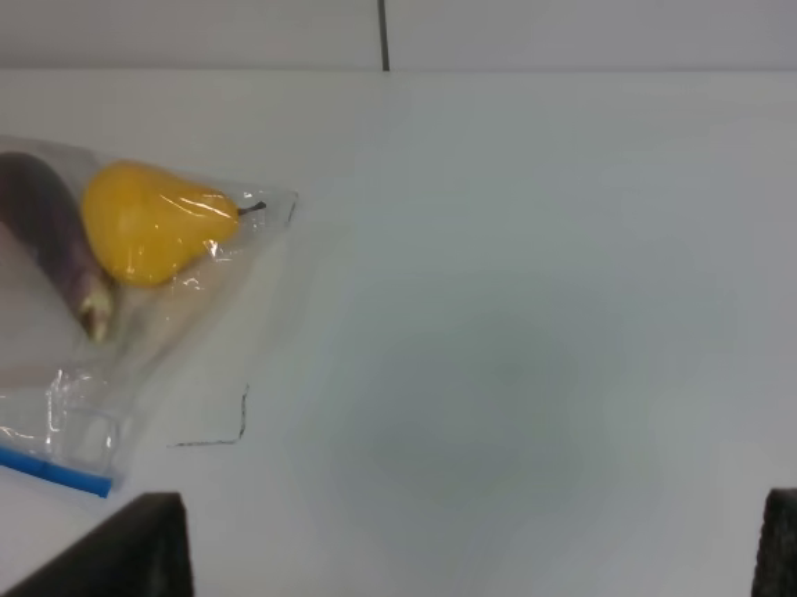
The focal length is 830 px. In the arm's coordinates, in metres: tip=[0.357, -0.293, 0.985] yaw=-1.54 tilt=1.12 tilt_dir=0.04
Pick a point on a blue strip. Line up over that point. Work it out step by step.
Blue strip: at (50, 471)
Going straight down, the gripper lands: below the picture
Offset right in the picture ≈ -0.223 m
Offset up in the picture ≈ 0.194 m
Picture right, in the arm's axes = (cos(yaw), sin(yaw)) = (cos(-1.54), sin(-1.54)) = (0.031, -1.000)
Picture up, in the arm's axes = (-sin(yaw), cos(yaw)) = (1.000, 0.031)
Move = offset right × picture right + offset up × picture up = -0.223 × (0.031, -1.000) + 0.194 × (1.000, 0.031) = (0.187, 0.229) m
Target = tip + move = (0.357, -0.293) + (0.187, 0.229) = (0.544, -0.064) m
Length of the move = √(0.187² + 0.229²) = 0.296 m
Lined up before the move (within 0.02 m)? 0.296 ≥ 0.02, so no
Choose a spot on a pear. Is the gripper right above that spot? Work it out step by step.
Pear: at (153, 220)
Going straight down, the gripper lands: below the picture
Offset right in the picture ≈ -0.187 m
Offset up in the picture ≈ 0.341 m
Picture right, in the arm's axes = (cos(yaw), sin(yaw)) = (cos(-1.54), sin(-1.54)) = (0.031, -1.000)
Picture up, in the arm's axes = (-sin(yaw), cos(yaw)) = (1.000, 0.031)
Move = offset right × picture right + offset up × picture up = -0.187 × (0.031, -1.000) + 0.341 × (1.000, 0.031) = (0.335, 0.198) m
Target = tip + move = (0.357, -0.293) + (0.335, 0.198) = (0.692, -0.095) m
Length of the move = √(0.335² + 0.198²) = 0.389 m
Lined up (within 0.02 m)? 0.389 ≥ 0.02, so no
